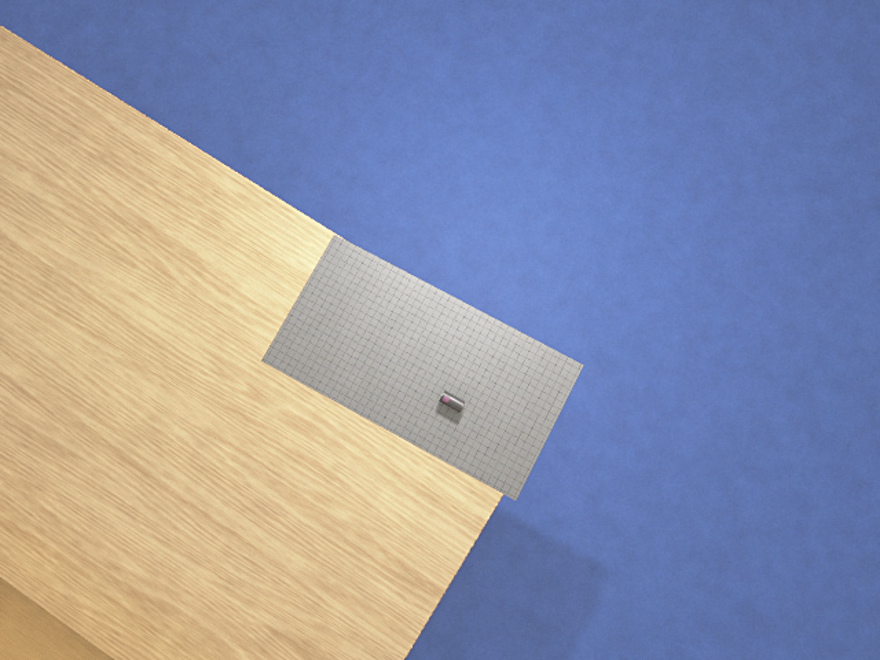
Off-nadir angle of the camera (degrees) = 7
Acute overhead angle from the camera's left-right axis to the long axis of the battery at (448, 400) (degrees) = 29
